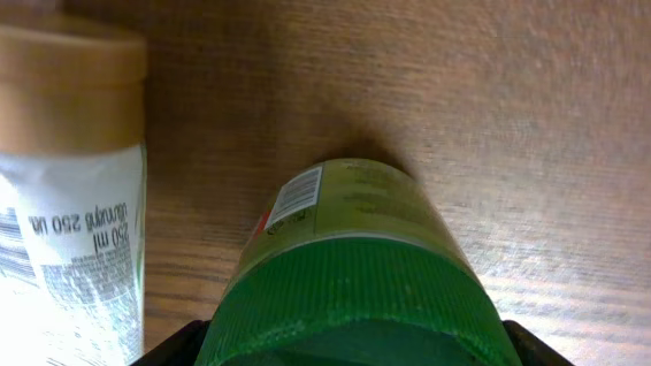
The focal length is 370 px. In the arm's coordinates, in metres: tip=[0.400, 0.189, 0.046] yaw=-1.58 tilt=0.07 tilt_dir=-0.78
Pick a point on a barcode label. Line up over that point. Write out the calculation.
Barcode label: pixel (299, 191)
Going straight down, the gripper lands at: (340, 244)
Gap right in the picture ≈ -0.012 m
Gap up in the picture ≈ 0.032 m
Picture right, in the arm's axes = (cos(yaw), sin(yaw)) = (cos(-1.58), sin(-1.58)) = (-0.009, -1.000)
Picture up, in the arm's axes = (-sin(yaw), cos(yaw)) = (1.000, -0.009)
Move = gap right × picture right + gap up × picture up = -0.012 × (-0.009, -1.000) + 0.032 × (1.000, -0.009) = (0.032, 0.012) m
New position = tip + move = (0.400, 0.189) + (0.032, 0.012) = (0.432, 0.201) m
Distance to move = √(0.032² + 0.012²) = 0.034 m
Already lined up (within 0.02 m)? 0.034 ≥ 0.02, so no
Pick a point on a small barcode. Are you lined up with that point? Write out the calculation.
Small barcode: pixel (2, 245)
Going straight down, the gripper lands at: (340, 244)
Gap right in the picture ≈ -0.085 m
Gap up in the picture ≈ 0.024 m
Picture right, in the arm's axes = (cos(yaw), sin(yaw)) = (cos(-1.58), sin(-1.58)) = (-0.009, -1.000)
Picture up, in the arm's axes = (-sin(yaw), cos(yaw)) = (1.000, -0.009)
Move = gap right × picture right + gap up × picture up = -0.085 × (-0.009, -1.000) + 0.024 × (1.000, -0.009) = (0.025, 0.085) m
New position = tip + move = (0.400, 0.189) + (0.025, 0.085) = (0.425, 0.274) m
Distance to move = √(0.025² + 0.085²) = 0.089 m
Lined up (within 0.02 m)? 0.089 ≥ 0.02, so no
